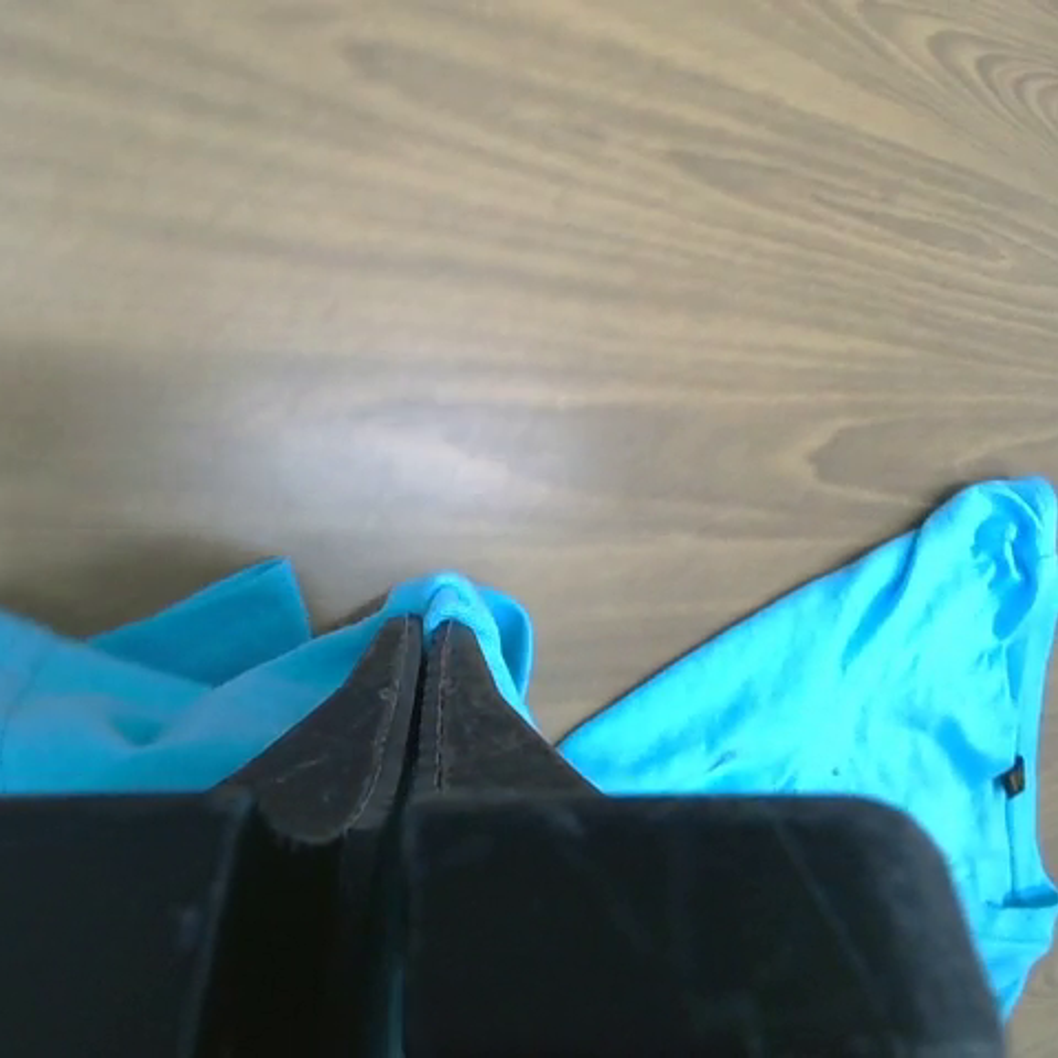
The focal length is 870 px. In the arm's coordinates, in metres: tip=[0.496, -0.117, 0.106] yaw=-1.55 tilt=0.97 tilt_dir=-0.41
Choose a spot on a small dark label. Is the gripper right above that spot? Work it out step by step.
Small dark label: pixel (1015, 781)
Where the gripper would land: (281, 596)
Gap right in the picture: about 0.367 m
Gap up in the picture: about -0.114 m
Picture right, in the arm's axes = (cos(yaw), sin(yaw)) = (cos(-1.55), sin(-1.55)) = (0.021, -1.000)
Picture up, in the arm's axes = (-sin(yaw), cos(yaw)) = (1.000, 0.021)
Move = gap right * picture right + gap up * picture up = 0.367 * (0.021, -1.000) + (-0.114) * (1.000, 0.021) = (-0.106, -0.369) m
Target = tip + move = (0.496, -0.117) + (-0.106, -0.369) = (0.390, -0.486) m
Length of the move = sqrt((-0.106)^2 + (-0.369)^2) = 0.384 m
Lined up (within 0.02 m)? 0.384 >= 0.02, so no
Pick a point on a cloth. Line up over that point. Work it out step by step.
Cloth: pixel (887, 684)
Where the gripper would land: (281, 596)
Gap right in the picture: about 0.265 m
Gap up in the picture: about -0.055 m
Picture right, in the arm's axes = (cos(yaw), sin(yaw)) = (cos(-1.55), sin(-1.55)) = (0.021, -1.000)
Picture up, in the arm's axes = (-sin(yaw), cos(yaw)) = (1.000, 0.021)
Move = gap right * picture right + gap up * picture up = 0.265 * (0.021, -1.000) + (-0.055) * (1.000, 0.021) = (-0.049, -0.266) m
Target = tip + move = (0.496, -0.117) + (-0.049, -0.266) = (0.447, -0.383) m
Length of the move = sqrt((-0.049)^2 + (-0.266)^2) = 0.270 m
Lined up before moving (within 0.02 m)? 0.270 >= 0.02, so no
